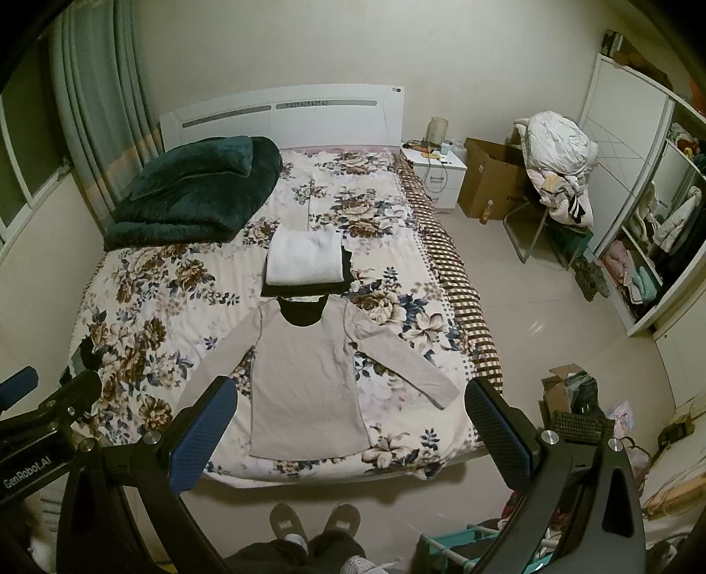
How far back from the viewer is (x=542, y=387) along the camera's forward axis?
129.9cm

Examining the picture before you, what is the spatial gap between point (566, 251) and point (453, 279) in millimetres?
1697

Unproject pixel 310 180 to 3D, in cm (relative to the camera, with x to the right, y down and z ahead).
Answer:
(-23.8, -66.0, 143.2)

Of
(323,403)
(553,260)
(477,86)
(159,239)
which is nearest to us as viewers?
(323,403)

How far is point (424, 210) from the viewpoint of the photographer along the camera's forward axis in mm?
1302

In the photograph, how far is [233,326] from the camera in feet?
3.041

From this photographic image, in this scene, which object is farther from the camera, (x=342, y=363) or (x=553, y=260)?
(x=553, y=260)

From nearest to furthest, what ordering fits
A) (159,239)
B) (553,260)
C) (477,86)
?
(159,239) → (477,86) → (553,260)

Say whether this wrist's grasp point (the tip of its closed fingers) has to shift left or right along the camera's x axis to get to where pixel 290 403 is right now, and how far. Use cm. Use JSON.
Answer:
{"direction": "left", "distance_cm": 19.5}

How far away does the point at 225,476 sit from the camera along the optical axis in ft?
2.131

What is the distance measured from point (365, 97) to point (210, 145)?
3.383 feet

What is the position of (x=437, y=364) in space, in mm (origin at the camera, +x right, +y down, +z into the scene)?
(281, 221, 862)

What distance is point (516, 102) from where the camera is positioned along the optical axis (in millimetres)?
1471

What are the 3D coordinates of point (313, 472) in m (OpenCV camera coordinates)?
(-0.114, 0.506, 0.677)

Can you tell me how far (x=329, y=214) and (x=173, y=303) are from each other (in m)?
0.821

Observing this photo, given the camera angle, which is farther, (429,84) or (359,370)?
(429,84)

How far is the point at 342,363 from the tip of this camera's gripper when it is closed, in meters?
0.749

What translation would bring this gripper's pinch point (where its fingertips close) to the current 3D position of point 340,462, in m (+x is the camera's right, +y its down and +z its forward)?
(-0.038, 0.441, 0.565)

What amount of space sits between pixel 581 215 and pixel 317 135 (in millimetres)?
1875

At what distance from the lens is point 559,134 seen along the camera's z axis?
1142 mm

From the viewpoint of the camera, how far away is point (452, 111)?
1.605m

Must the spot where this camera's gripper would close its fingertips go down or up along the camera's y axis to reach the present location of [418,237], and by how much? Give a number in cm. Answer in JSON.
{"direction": "up", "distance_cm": 30.9}

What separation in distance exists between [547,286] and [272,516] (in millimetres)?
2305

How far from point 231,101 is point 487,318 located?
7.196 ft

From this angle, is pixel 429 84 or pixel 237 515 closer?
pixel 237 515

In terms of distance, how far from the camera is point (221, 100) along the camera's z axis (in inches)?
51.99

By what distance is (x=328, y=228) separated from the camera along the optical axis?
3.970 ft
